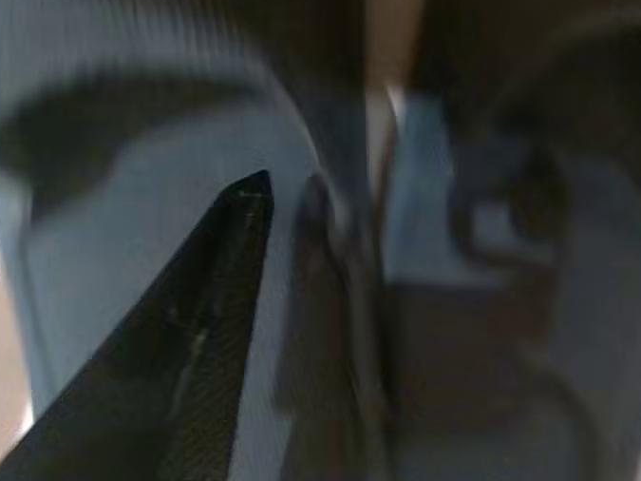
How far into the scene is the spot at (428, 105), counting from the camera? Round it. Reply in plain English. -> 16 cm or so.
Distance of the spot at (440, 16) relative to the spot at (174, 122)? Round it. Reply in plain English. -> Roughly 7 cm.
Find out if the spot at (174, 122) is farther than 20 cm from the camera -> no
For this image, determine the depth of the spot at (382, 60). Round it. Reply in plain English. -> Maybe 16 cm.
